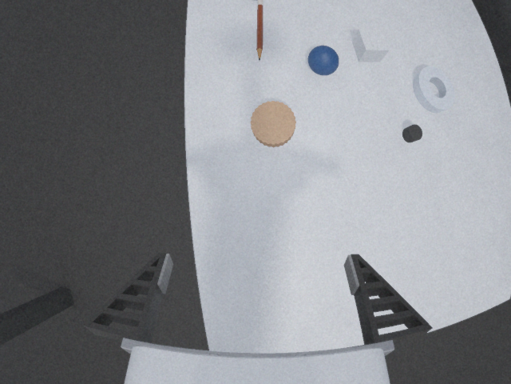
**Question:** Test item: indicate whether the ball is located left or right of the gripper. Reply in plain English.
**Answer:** The lateral correction needed for the ball is to the right.

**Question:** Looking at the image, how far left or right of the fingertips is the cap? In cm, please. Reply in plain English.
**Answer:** Seen from the wrist camera, the cap is offset from the fingertips by 1.6 cm right.

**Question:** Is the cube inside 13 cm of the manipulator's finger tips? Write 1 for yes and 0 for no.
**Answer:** 0

